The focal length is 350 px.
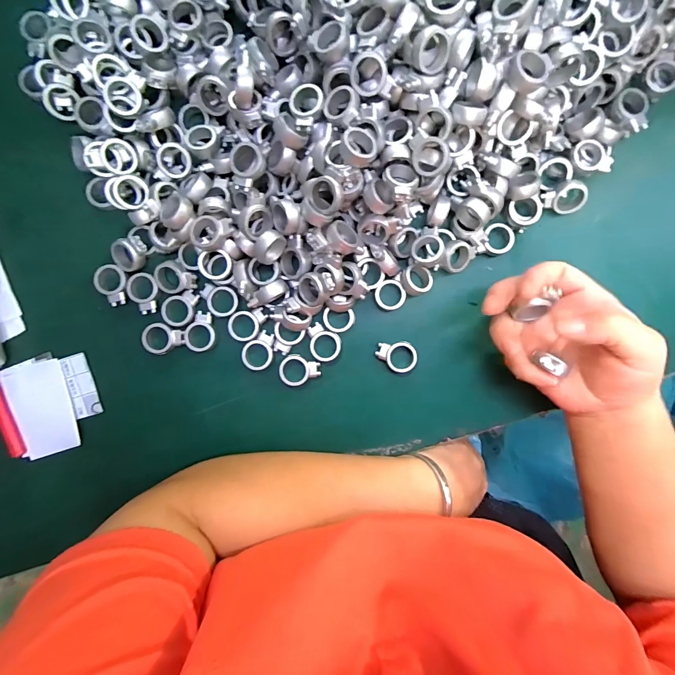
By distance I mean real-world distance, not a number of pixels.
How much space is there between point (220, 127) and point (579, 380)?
339 millimetres

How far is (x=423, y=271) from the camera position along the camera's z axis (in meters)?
0.30

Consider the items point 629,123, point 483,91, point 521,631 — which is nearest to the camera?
point 521,631

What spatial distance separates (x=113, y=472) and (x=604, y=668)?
362 mm

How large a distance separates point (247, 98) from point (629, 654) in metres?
0.40

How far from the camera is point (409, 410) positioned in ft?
1.01

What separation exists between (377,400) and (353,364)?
0.04m

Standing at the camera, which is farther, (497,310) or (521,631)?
(497,310)

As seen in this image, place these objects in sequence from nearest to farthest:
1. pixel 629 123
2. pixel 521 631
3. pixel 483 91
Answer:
pixel 521 631, pixel 483 91, pixel 629 123

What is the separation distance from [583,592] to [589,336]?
14.7 cm

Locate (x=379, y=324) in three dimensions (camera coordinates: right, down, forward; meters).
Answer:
(0.037, -0.011, 0.300)

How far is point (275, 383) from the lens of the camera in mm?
298

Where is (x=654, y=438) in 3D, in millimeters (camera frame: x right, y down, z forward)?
(218, 70, 240)

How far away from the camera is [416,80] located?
0.803ft

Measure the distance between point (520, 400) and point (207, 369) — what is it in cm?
27.0

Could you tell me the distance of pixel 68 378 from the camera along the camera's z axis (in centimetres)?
30.5

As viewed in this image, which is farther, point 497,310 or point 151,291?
point 151,291

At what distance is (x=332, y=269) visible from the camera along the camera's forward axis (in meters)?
0.27

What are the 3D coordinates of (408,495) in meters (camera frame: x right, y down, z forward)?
(0.054, 0.119, 0.264)

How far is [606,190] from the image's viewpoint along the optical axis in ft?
0.99

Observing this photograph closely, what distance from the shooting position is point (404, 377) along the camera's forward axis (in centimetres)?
30.6

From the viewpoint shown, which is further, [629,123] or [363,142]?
[629,123]

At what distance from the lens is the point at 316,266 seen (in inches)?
10.96
